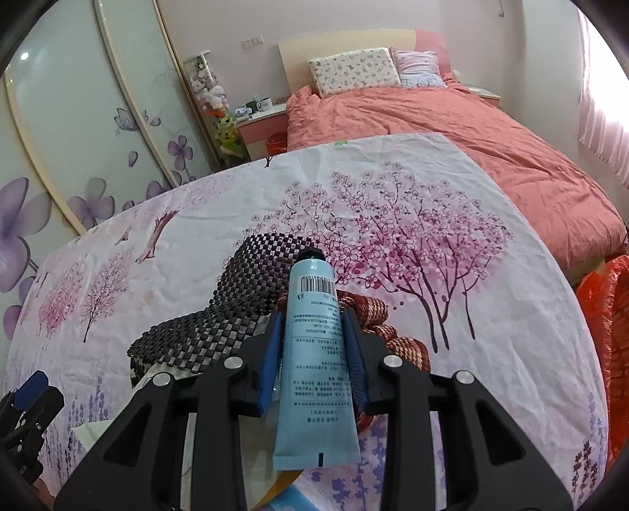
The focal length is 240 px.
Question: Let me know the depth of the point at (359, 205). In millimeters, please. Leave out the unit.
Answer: 226

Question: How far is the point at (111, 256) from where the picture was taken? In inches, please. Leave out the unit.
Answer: 11.0

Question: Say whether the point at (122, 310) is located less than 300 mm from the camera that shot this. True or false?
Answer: True.

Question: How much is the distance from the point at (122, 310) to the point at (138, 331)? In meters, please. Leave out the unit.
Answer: 0.050

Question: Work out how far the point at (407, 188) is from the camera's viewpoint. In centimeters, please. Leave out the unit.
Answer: 23.0

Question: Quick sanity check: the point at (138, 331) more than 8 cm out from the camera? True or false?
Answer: True.

